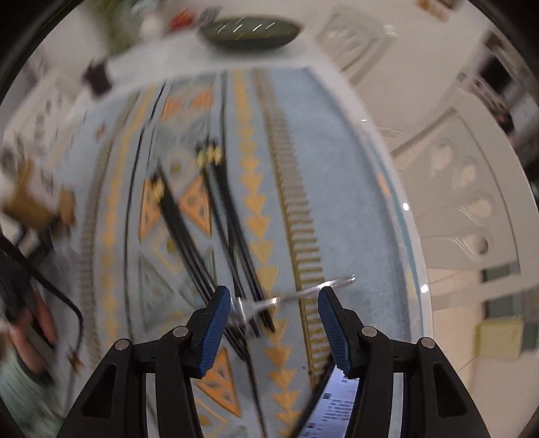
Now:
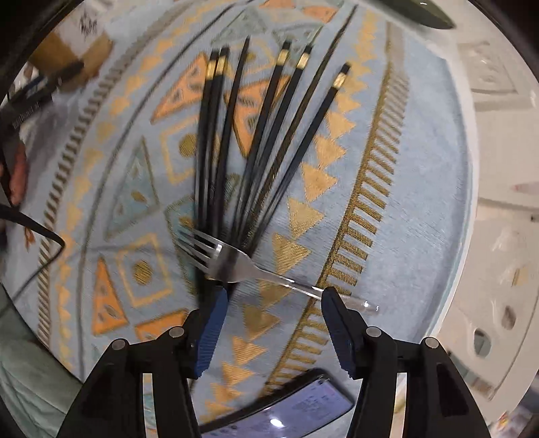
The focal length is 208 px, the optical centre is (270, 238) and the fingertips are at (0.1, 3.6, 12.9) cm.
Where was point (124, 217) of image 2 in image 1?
[153, 310]
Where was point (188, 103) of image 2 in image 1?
[157, 218]
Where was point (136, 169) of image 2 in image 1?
[146, 276]
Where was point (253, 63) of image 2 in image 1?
[181, 170]
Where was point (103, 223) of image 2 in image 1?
[140, 321]
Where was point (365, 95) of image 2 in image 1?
[259, 148]
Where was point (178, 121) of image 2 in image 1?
[158, 233]
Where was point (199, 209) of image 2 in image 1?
[197, 280]
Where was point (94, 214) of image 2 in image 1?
[129, 318]
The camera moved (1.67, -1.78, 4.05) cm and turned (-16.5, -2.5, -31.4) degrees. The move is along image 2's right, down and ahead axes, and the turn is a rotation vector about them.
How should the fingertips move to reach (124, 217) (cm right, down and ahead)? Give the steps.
In image 1: (153, 310)
Lens distortion: too large to triangulate
Depth ≈ 15.1 cm
Right of the camera ≈ -13.1 cm
Down from the camera ≈ -1.9 cm
Offset = (right, down, depth) - fingertips = (-13.1, -1.9, 15.1) - (0.1, 3.6, 12.9) = (-13.2, -5.5, 2.2) cm
If I closed now, would that point be between the fingertips? no
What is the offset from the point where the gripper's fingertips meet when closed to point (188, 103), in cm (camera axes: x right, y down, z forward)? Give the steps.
In image 1: (157, 218)
Lens distortion: too large to triangulate
Depth ≈ 15.0 cm
Right of the camera ≈ -7.6 cm
Down from the camera ≈ -12.4 cm
Offset = (right, down, depth) - fingertips = (-7.6, -12.4, 15.0) - (0.1, 3.6, 12.9) = (-7.7, -16.0, 2.1) cm
If I closed now, would that point be between the fingertips? no
